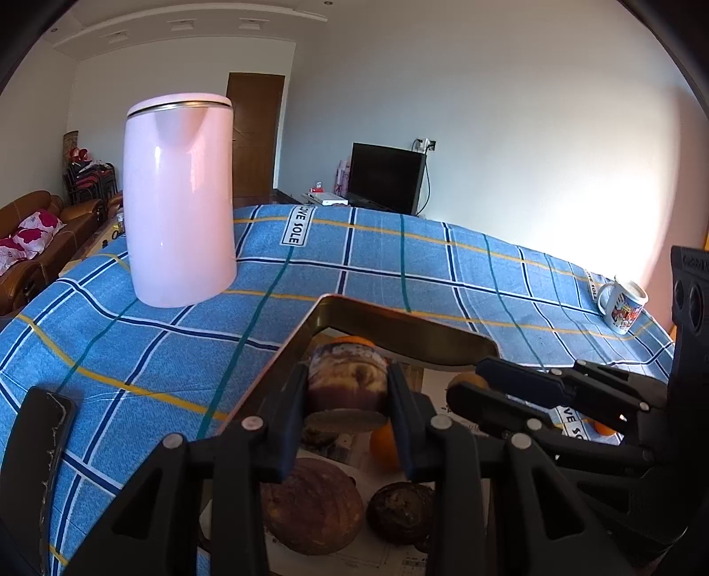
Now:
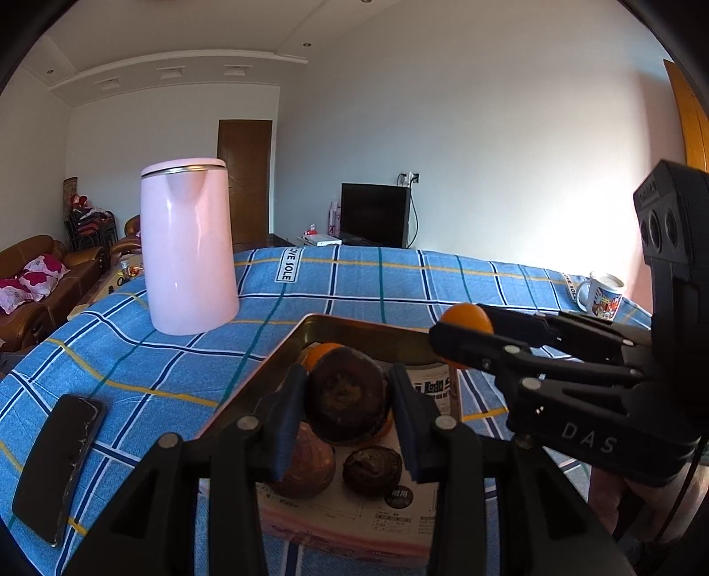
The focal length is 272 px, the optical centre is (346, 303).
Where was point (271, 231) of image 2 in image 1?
[275, 186]
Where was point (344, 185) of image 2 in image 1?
[355, 145]
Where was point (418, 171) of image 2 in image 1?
[435, 139]
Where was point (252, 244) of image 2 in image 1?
[255, 199]
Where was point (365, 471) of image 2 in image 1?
[399, 521]
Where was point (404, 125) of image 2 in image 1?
[425, 91]
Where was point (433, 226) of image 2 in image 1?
[445, 196]
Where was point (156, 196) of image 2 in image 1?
[142, 139]
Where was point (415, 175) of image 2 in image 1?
[432, 143]
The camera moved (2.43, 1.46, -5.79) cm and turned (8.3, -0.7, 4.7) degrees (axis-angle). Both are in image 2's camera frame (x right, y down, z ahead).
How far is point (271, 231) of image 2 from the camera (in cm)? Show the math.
Match in image 1: (275, 186)
Lens distortion: too large to triangulate
Depth by eye ≈ 438.5 cm
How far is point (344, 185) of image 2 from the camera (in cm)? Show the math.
Match in image 1: (355, 145)
Lens distortion: too large to triangulate
Depth by eye ≈ 207.7 cm
